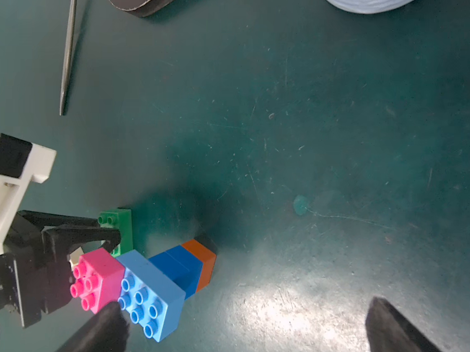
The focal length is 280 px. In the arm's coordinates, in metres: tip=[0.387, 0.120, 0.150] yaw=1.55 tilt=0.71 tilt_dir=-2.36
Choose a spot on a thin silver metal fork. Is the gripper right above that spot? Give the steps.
Thin silver metal fork: at (74, 11)
Where the gripper would land: (337, 231)
Gap right in the image ≈ -0.353 m
Gap up in the image ≈ 0.241 m
Image right, in the arm's axes = (cos(yaw), sin(yaw)) = (cos(1.55), sin(1.55)) = (0.021, 1.000)
Image up, in the arm's axes = (-sin(yaw), cos(yaw)) = (-1.000, 0.021)
Move = gap right × image right + gap up × image up = -0.353 × (0.021, 1.000) + 0.241 × (-1.000, 0.021) = (-0.248, -0.348) m
New position = tip + move = (0.387, 0.120) + (-0.248, -0.348) = (0.139, -0.228) m
Length of the move = √((-0.248)² + (-0.348)²) = 0.427 m
Lined up (within 0.02 m)? 0.427 ≥ 0.02, so no
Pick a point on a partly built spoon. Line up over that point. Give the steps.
Partly built spoon: at (148, 285)
Where the gripper would land: (337, 231)
Gap right in the image ≈ -0.120 m
Gap up in the image ≈ -0.040 m
Image right, in the arm's axes = (cos(yaw), sin(yaw)) = (cos(1.55), sin(1.55)) = (0.021, 1.000)
Image up, in the arm's axes = (-sin(yaw), cos(yaw)) = (-1.000, 0.021)
Move = gap right × image right + gap up × image up = -0.120 × (0.021, 1.000) + (-0.040) × (-1.000, 0.021) = (0.037, -0.121) m
New position = tip + move = (0.387, 0.120) + (0.037, -0.121) = (0.424, -0.001) m
Length of the move = √(0.037² + (-0.121)²) = 0.127 m
Lined up before moving (within 0.02 m)? 0.127 ≥ 0.02, so no
